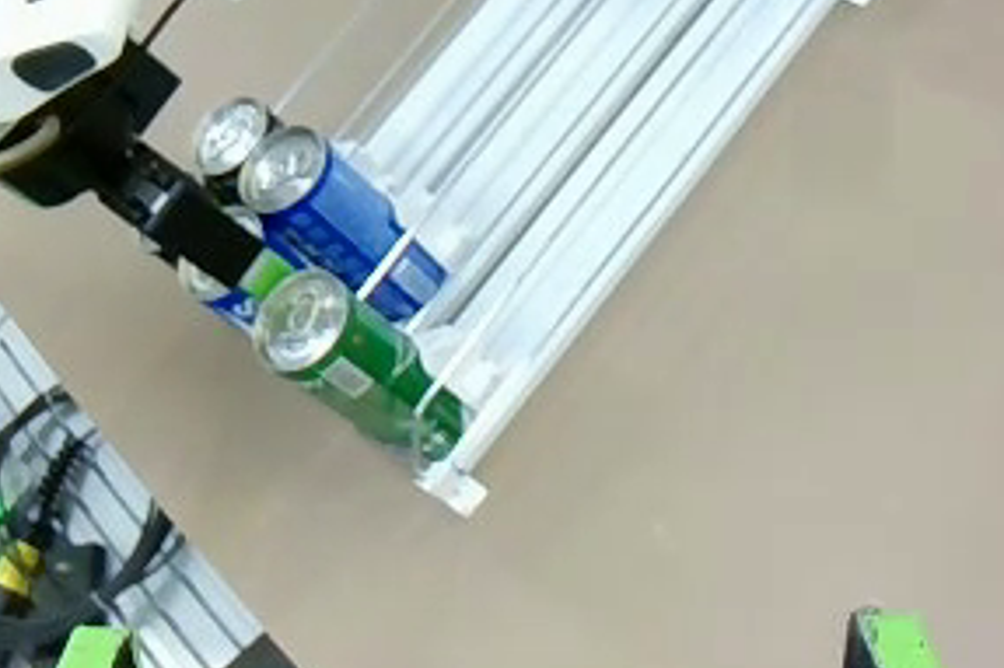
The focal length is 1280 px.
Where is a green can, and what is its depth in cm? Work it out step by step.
Location: (323, 340)
Endpoints: (335, 408), (390, 327)
Span in the image = √((390 - 335)² + (408 - 327)²) = 98 px
Real span ≈ 4.7 cm
Distance from the camera = focal length · real span / span in the image = 1280 · 4.7 / 98 = 61.4 cm
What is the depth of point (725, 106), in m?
0.703
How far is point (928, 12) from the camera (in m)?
0.680
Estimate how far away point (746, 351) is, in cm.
63.5
